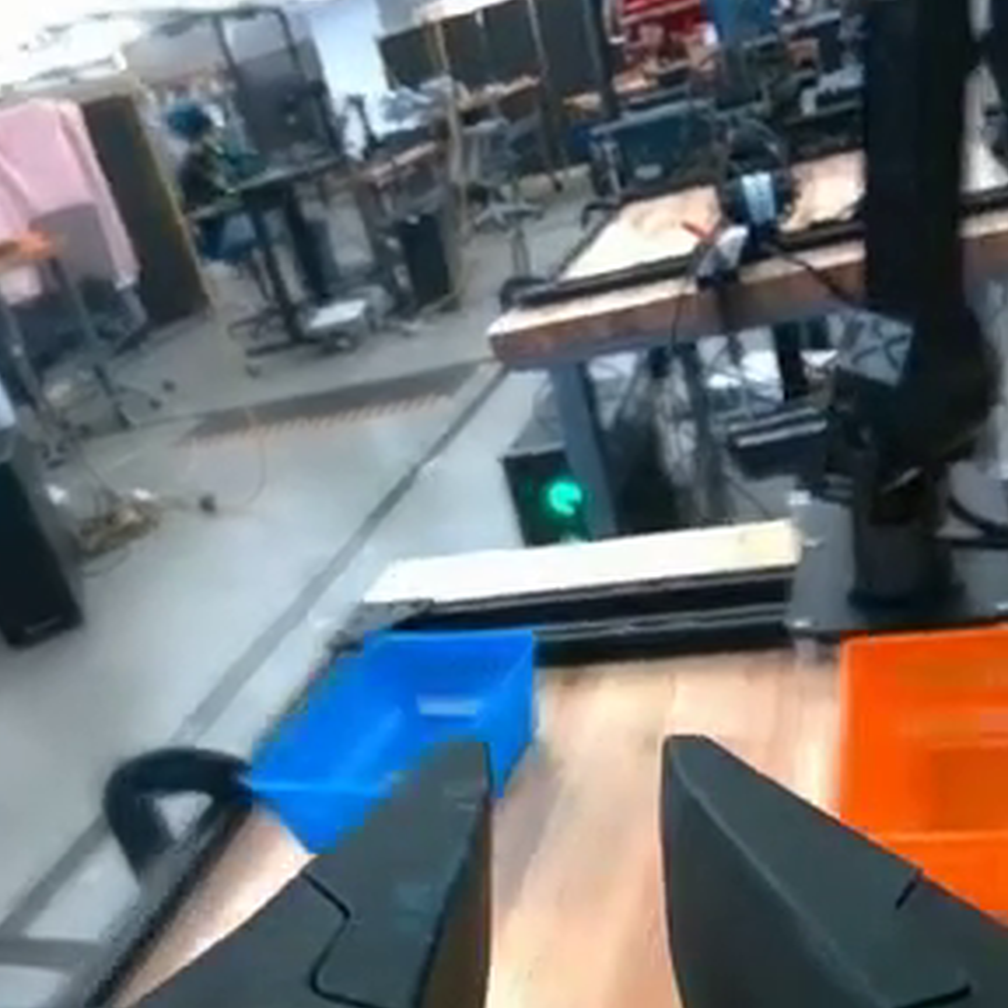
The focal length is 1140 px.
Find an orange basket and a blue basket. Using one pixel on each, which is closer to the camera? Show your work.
Orange basket: at (992, 768), depth ≈ 52.7 cm
Blue basket: at (425, 691), depth ≈ 69.9 cm
Depths: 52.7 < 69.9
Closer to the camera: orange basket
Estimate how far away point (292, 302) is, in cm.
584.3
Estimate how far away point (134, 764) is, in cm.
66.6
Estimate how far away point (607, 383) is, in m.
1.97
